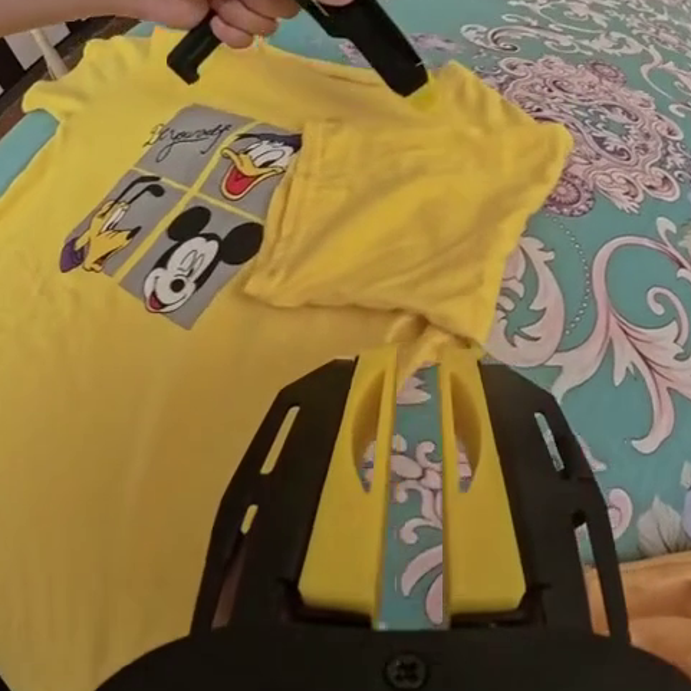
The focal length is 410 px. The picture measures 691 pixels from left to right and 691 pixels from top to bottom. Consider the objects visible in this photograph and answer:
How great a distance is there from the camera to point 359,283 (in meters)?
0.240

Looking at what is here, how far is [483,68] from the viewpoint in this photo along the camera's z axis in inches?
13.02

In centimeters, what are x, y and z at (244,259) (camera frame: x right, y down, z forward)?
(-6.7, -5.7, 26.2)

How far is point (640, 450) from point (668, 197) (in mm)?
214

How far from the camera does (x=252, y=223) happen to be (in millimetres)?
274

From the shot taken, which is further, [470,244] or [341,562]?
[470,244]

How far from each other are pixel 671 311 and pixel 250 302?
0.275 metres

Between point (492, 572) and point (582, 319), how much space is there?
8.07 inches

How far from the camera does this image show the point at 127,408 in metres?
0.232

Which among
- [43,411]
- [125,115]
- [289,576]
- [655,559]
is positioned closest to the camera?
[289,576]

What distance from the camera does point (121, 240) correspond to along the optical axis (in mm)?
290

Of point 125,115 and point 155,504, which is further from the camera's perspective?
point 125,115

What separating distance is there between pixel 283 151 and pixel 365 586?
1.017ft

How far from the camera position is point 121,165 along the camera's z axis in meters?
0.329

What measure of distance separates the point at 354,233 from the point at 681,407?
0.235 metres

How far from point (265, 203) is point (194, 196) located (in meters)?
0.063

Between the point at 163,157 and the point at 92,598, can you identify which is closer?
the point at 92,598

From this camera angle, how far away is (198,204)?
29.0 centimetres

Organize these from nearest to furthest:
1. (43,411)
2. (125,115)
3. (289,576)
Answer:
(289,576), (43,411), (125,115)

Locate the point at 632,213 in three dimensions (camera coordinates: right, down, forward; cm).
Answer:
(21.0, -10.2, 24.4)

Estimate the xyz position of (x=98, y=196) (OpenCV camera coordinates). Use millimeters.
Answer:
(-223, -132, 318)

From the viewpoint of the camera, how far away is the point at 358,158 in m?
0.284

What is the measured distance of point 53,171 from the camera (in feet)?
1.138
